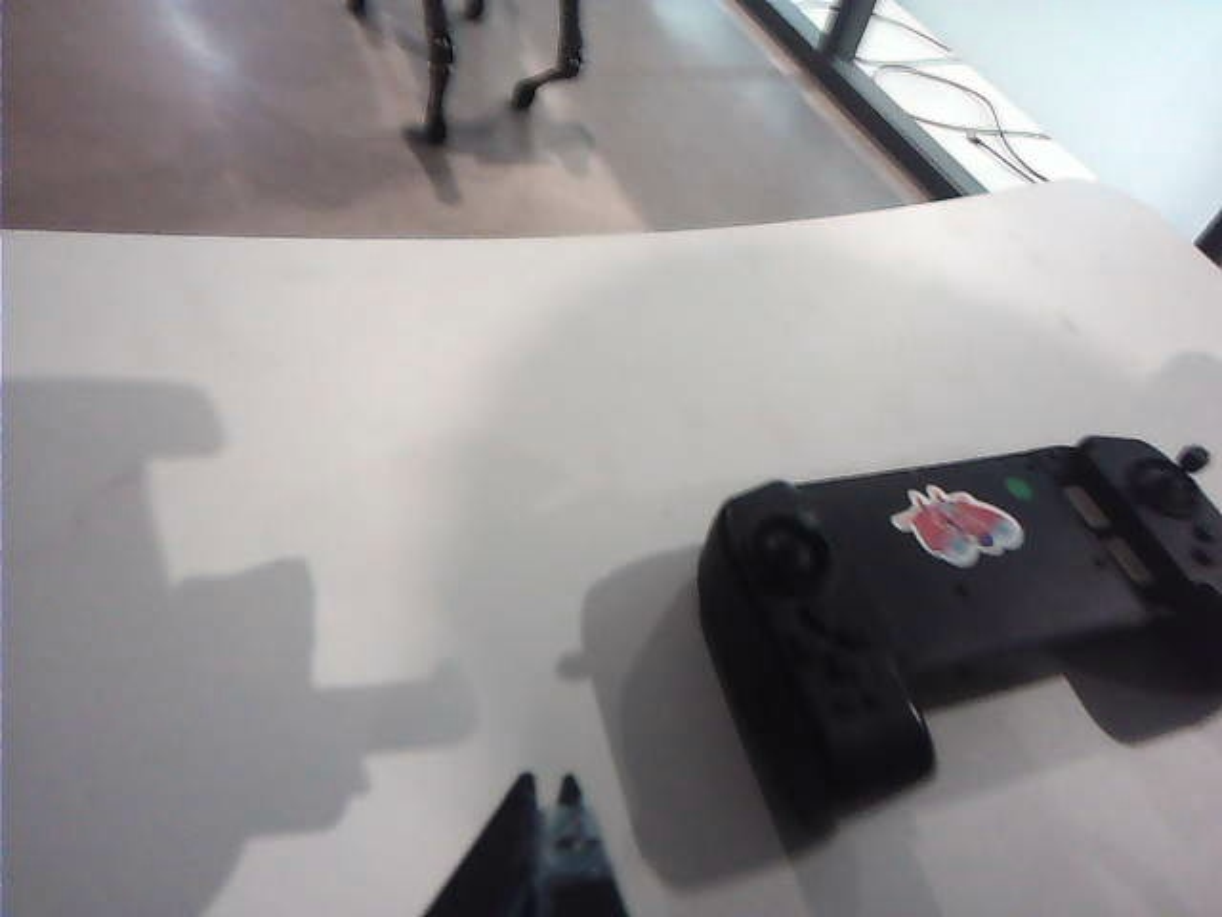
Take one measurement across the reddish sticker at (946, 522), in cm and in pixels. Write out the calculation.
True span ~ 3.7 cm
Edge pixels: (910, 505), (1003, 549)
Apparent span = sqrt((1003 - 910)**2 + (549 - 505)**2) = 103 px
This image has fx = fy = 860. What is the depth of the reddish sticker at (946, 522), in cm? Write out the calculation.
Depth = focal length * true span / apparent span = 860 * 3.7 / 103 = 30.9 cm
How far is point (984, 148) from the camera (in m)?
2.077
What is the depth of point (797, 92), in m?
2.146
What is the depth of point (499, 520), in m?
0.317
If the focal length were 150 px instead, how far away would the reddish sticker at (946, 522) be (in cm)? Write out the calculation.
Depth = focal length * true span / apparent span = 150 * 3.7 / 103 = 5.4 cm
